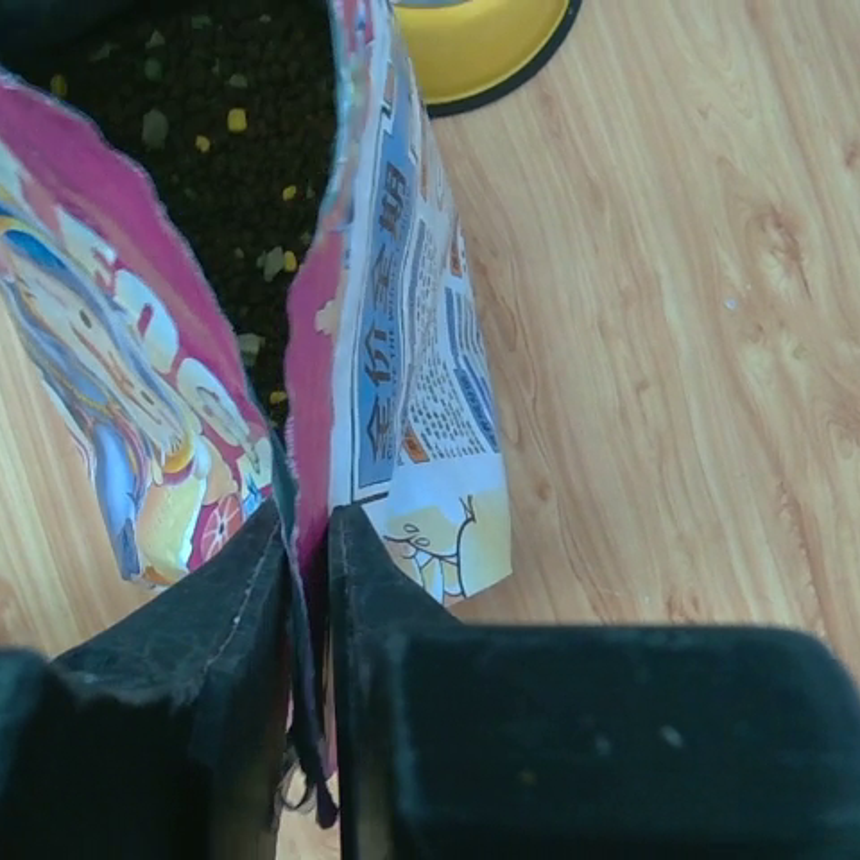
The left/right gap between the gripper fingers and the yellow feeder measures 8.0 centimeters right.
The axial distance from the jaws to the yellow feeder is 34.8 centimeters.
